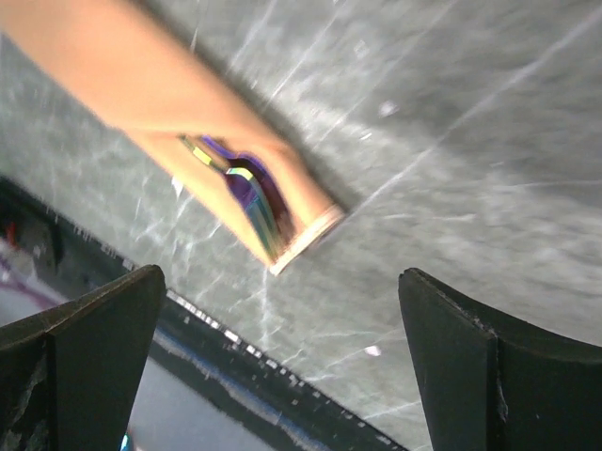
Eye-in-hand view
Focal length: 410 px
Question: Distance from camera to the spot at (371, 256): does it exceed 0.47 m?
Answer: nope

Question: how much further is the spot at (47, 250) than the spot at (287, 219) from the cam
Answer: 0.185 m farther.

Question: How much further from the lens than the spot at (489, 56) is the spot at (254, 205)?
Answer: About 0.072 m.

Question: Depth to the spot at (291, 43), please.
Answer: Depth: 0.203 m.

